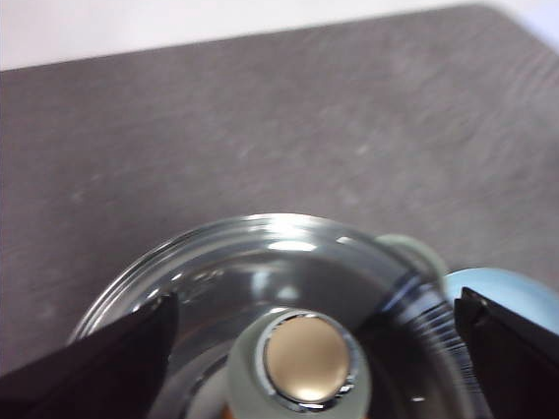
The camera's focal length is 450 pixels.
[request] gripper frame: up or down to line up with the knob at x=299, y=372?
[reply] down
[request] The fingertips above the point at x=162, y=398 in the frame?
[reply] yes
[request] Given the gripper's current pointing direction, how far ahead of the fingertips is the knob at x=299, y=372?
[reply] 4.8 centimetres
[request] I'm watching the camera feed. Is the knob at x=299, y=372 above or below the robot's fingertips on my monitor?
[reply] below
